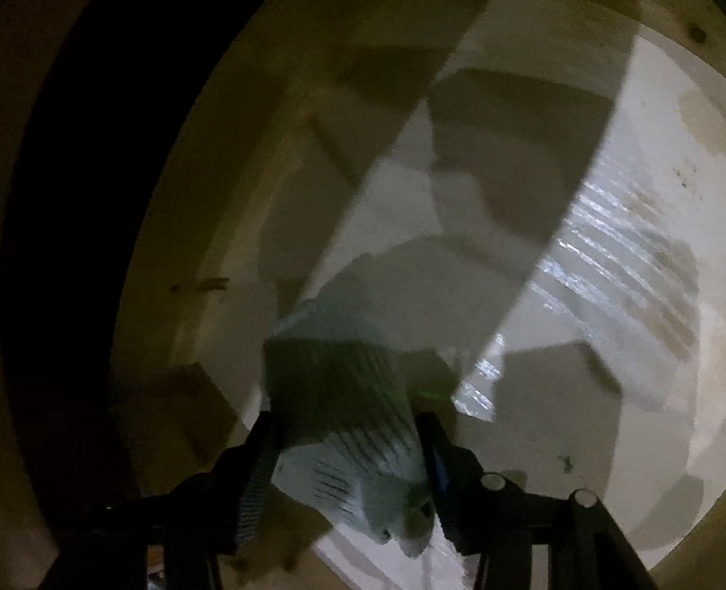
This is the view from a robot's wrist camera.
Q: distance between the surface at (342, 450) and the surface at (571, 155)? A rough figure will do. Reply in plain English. The surface at (571, 155) lies at a distance from the surface at (342, 450) of about 5 inches.
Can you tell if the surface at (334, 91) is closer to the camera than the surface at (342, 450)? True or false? false
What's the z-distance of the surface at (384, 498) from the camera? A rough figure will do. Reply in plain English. The camera is separated from the surface at (384, 498) by 4 inches.
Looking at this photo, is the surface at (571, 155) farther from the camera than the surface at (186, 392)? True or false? false
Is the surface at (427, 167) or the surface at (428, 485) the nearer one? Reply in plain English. Looking at the surface at (427, 167) and the surface at (428, 485), the camera sits closer to the surface at (428, 485).
